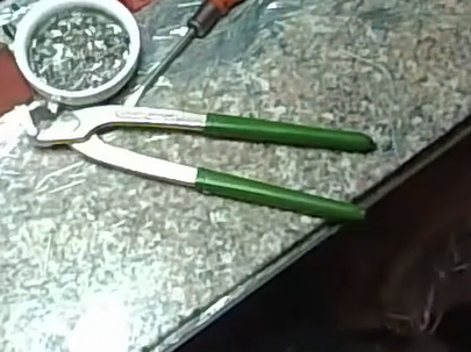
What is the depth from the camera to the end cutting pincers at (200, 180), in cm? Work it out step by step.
Opposite edges: (30, 107), (372, 152)
Real size across the view ~ 20.0 cm
Apparent size = sqrt((372 - 30)**2 + (152 - 107)**2) = 345 px
Focal length ~ 710 px
Depth = focal length * real size / apparent size = 710 * 20.0 / 345 = 41.2 cm
